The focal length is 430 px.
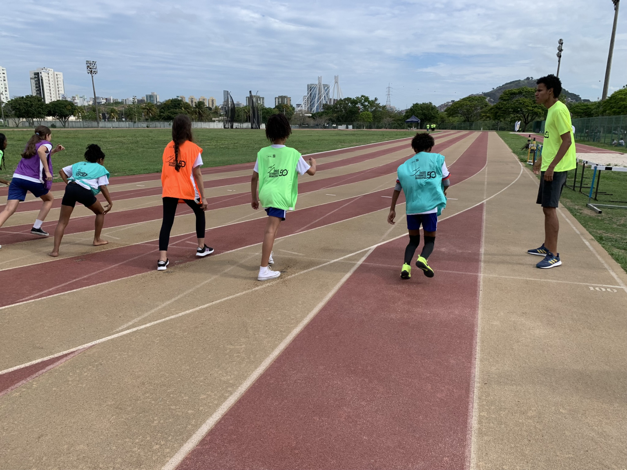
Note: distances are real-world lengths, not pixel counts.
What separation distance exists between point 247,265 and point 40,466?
359 cm

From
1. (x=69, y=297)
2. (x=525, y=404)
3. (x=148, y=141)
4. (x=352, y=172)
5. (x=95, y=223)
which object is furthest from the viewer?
(x=148, y=141)

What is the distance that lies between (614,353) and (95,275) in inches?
216

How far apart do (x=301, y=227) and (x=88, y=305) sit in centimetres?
418

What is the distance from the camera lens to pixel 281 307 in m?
4.41

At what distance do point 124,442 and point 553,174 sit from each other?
5.55 m

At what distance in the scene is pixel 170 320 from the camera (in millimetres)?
4105

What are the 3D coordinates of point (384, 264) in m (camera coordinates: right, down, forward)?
(0.96, 0.41, 5.84)

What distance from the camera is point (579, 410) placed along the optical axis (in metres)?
2.82

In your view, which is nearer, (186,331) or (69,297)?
(186,331)

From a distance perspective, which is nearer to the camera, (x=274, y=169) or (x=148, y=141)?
(x=274, y=169)

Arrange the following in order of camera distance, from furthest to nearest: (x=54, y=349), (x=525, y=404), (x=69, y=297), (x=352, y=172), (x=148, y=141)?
(x=148, y=141) → (x=352, y=172) → (x=69, y=297) → (x=54, y=349) → (x=525, y=404)

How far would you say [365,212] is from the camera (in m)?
9.41

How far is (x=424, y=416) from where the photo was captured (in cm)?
275

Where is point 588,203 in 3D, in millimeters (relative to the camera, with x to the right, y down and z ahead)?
(6489, -754, 10117)

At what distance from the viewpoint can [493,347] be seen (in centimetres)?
365

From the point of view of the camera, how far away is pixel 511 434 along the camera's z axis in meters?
2.61

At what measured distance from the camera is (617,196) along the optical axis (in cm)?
1124

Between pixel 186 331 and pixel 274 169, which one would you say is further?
pixel 274 169

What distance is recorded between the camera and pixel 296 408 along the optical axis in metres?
2.82

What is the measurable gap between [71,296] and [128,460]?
2865mm

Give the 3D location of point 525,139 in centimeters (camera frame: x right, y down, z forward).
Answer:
(2260, -1016, 4566)

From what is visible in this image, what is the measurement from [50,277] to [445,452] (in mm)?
4902
